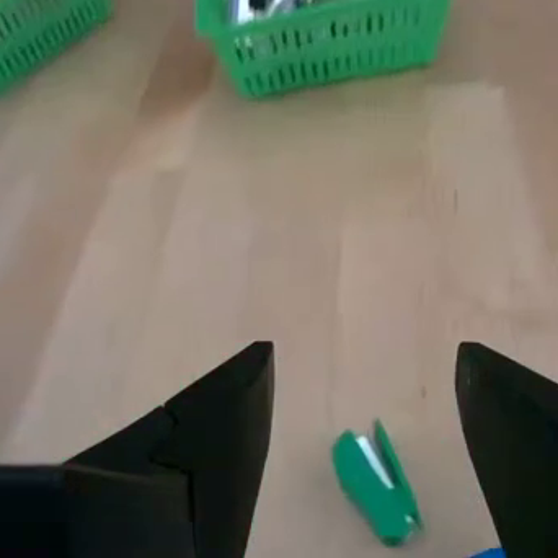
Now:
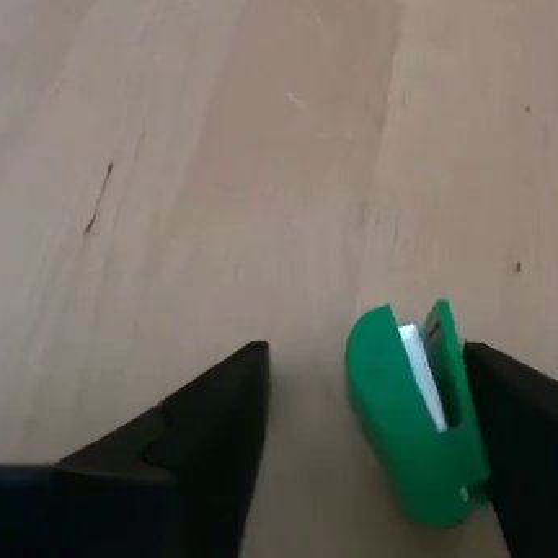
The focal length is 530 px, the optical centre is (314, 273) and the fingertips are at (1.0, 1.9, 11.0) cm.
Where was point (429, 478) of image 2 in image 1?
[387, 513]
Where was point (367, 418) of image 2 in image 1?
[350, 492]
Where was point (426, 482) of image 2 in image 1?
[385, 515]
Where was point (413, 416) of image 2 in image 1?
[373, 484]
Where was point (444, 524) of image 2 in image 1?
[396, 536]
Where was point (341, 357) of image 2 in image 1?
[329, 465]
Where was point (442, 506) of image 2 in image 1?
[397, 527]
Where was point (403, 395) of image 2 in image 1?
[365, 473]
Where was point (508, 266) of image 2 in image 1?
[417, 393]
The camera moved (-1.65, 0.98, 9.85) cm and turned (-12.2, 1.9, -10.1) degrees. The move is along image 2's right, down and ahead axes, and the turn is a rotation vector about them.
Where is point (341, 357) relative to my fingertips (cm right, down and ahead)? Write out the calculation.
Same point in image 1: (329, 465)
Lens distortion: small
Corrected for the turn = (329, 465) rotated by (12.2, -1.9, 10.1) degrees = (289, 344)
Parallax in x = 289 - 341 = -52 px
Pixels from centre = 289 - 314 = -25 px
Depth = (focal length * move right - pixels from centre * move ahead) / parallax = (530 * (-1.65) - (-25) * 9.85) / (-52) = (-874.5 - (-246.25)) / (-52) = -628.25 / (-52) = 12.1 cm
Right of the camera = (x - centre x) * depth / focal length = (341 - 314) * 12.1 / 530 = 0.6 cm
Down from the camera = (y - centre y) * depth / focal length = (357 - 273) * 12.1 / 530 = 1.9 cm
From the fingertips = (right, down, depth) - fingertips = (0.6, 1.9, 12.1) - (1.0, 1.9, 11.0) = (-0.4, 0.0, 1.1) cm
Is that point where the fingertips would close? maybe
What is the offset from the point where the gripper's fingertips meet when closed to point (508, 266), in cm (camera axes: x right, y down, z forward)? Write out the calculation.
Same point in image 1: (417, 393)
Lens distortion: small
Corrected for the turn = (417, 393) rotated by (12.2, -1.9, 10.1) degrees = (384, 292)
Parallax in x = 384 - 508 = -124 px
Pixels from centre = 384 - 314 = 70 px
Depth = (focal length * move right - pixels from centre * move ahead) / parallax = (530 * (-1.65) - 70 * 9.85) / (-124) = (-874.5 - 689.5) / (-124) = -1564 / (-124) = 12.6 cm
Right of the camera = (x - centre x) * depth / focal length = (508 - 314) * 12.6 / 530 = 4.6 cm
Down from the camera = (y - centre y) * depth / focal length = (266 - 273) * 12.6 / 530 = -0.2 cm
From the fingertips = (right, down, depth) - fingertips = (4.6, -0.2, 12.6) - (1.0, 1.9, 11.0) = (3.6, -2.1, 1.6) cm
Is that point where the fingertips would close? no
